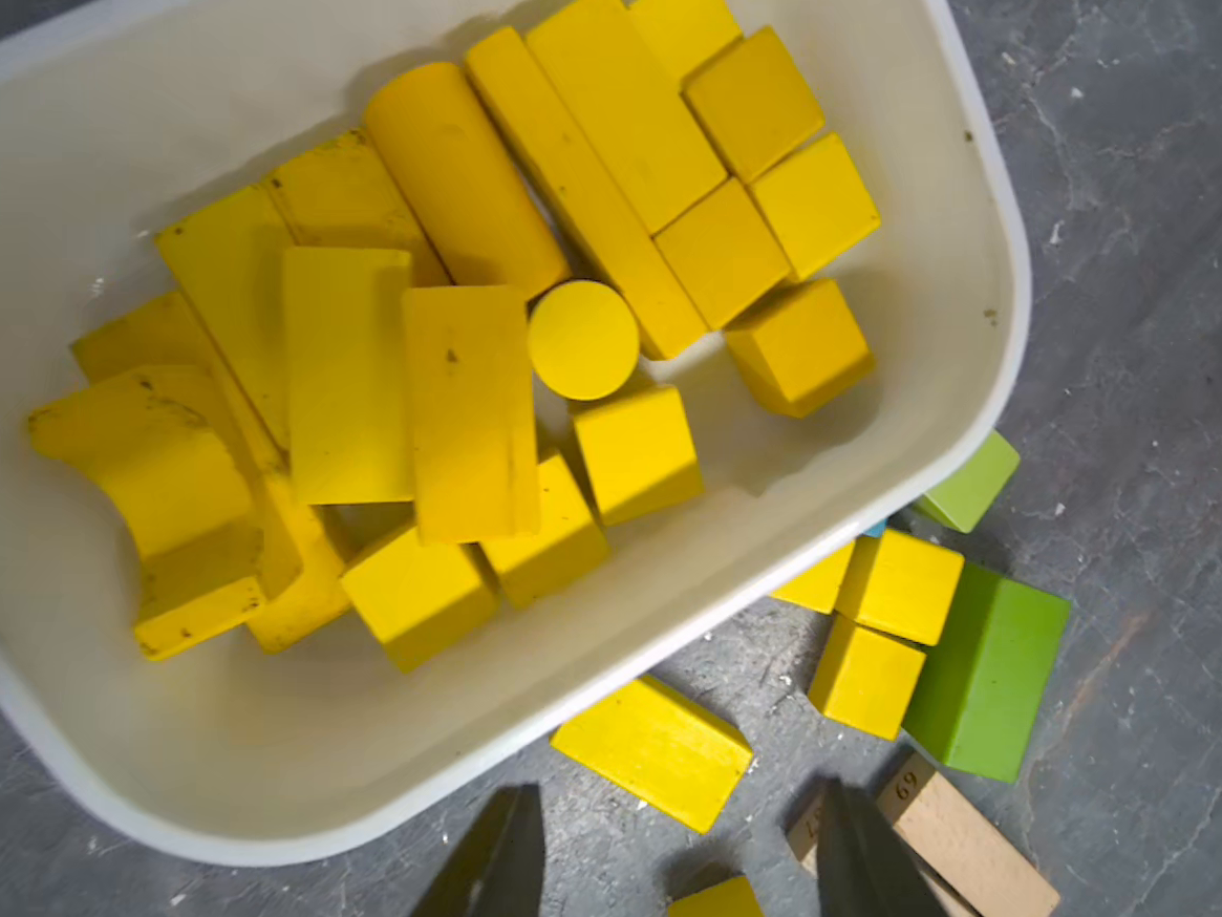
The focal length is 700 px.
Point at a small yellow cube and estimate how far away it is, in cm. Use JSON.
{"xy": [900, 584], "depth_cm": 21.8}
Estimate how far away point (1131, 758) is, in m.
0.279
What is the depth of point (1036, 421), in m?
0.258
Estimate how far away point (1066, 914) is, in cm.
27.7
